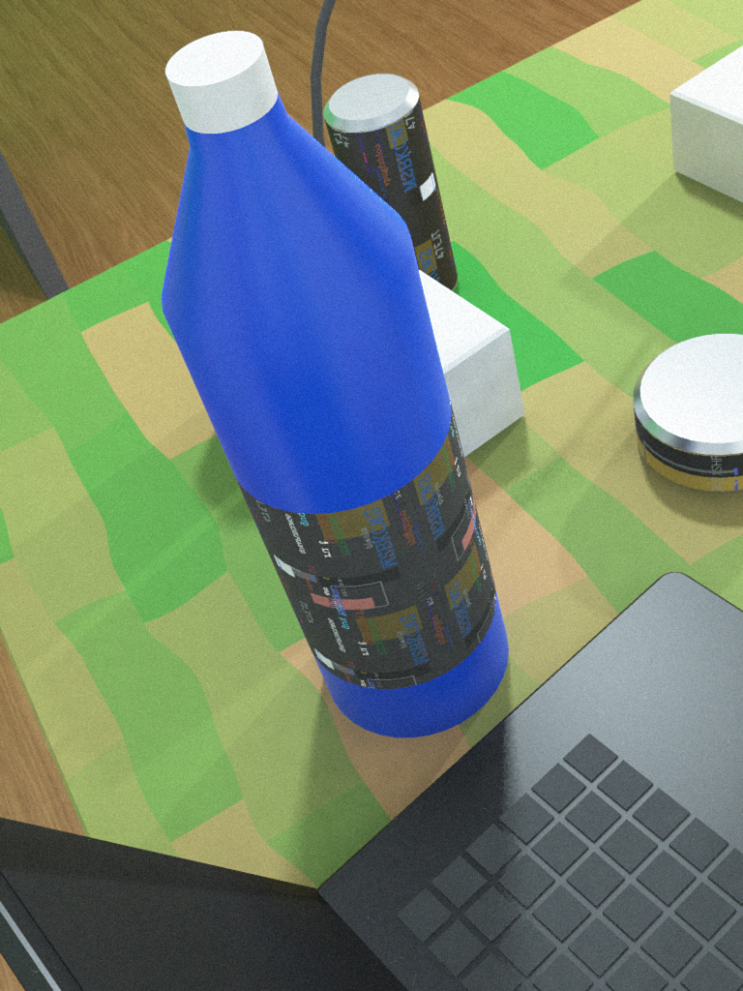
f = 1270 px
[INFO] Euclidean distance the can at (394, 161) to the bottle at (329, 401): 309 millimetres
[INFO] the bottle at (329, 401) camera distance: 419 millimetres
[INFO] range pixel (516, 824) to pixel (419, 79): 2269 millimetres
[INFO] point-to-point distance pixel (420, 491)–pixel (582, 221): 385 millimetres
